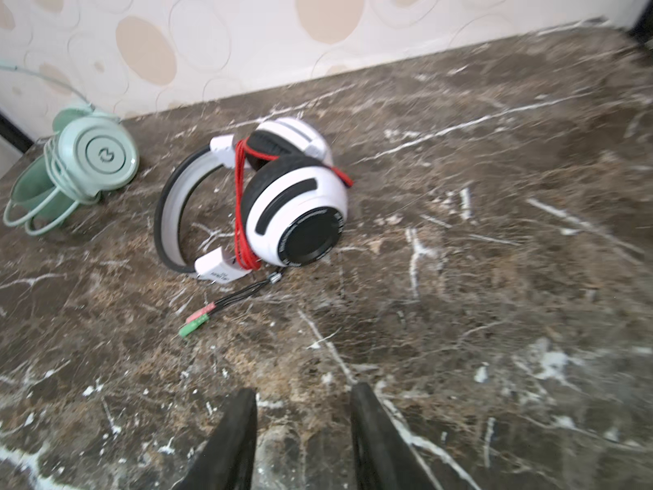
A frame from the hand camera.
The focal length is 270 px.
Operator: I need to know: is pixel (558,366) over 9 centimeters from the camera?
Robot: yes
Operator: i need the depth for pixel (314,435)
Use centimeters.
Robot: 20.6 centimeters
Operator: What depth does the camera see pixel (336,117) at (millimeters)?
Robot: 410 millimeters
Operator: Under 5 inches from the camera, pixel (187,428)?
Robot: no
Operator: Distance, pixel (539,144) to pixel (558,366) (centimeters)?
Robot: 22.0 centimeters
